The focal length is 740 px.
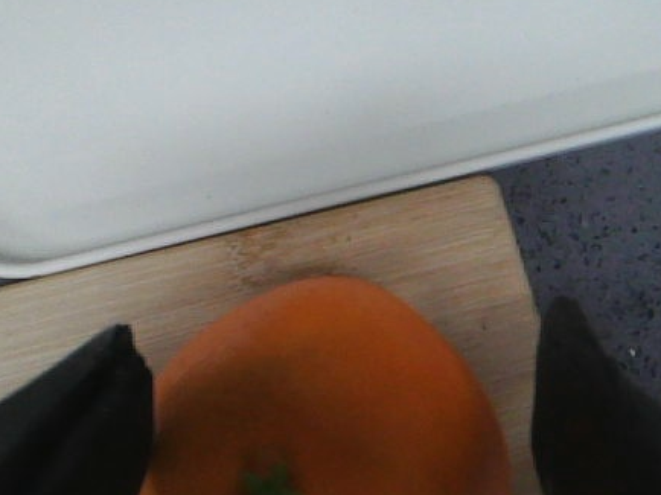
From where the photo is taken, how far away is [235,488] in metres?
0.120

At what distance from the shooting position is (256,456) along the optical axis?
12.2 centimetres

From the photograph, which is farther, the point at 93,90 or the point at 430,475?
the point at 93,90

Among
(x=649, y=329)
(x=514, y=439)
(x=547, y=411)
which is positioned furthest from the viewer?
(x=649, y=329)

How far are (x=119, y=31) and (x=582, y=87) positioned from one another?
13.3cm

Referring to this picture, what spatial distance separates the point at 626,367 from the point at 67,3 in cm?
18.6

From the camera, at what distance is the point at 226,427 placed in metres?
0.124

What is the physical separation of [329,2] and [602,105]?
0.274 feet

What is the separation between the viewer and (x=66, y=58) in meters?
0.214

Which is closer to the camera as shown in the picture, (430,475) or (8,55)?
(430,475)

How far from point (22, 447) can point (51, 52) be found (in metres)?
0.161

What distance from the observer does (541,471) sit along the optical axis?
113 mm

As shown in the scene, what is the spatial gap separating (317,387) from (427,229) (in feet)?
0.241

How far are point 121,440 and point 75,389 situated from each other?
0.015 metres

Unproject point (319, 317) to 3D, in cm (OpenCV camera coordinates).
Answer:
(-0.2, 1.3, 13.6)

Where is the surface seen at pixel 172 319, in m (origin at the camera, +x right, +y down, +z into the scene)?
(-0.038, 0.017, 0.184)

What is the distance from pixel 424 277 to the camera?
186mm

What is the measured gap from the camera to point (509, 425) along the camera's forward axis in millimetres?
178

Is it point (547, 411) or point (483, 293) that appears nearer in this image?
point (547, 411)

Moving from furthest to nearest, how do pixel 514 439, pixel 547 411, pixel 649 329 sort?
pixel 649 329
pixel 514 439
pixel 547 411

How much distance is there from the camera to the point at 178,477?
0.123m

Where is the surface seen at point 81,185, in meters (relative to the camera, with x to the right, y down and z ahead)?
(-0.067, -0.017, 0.205)

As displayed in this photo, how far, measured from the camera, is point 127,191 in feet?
0.670
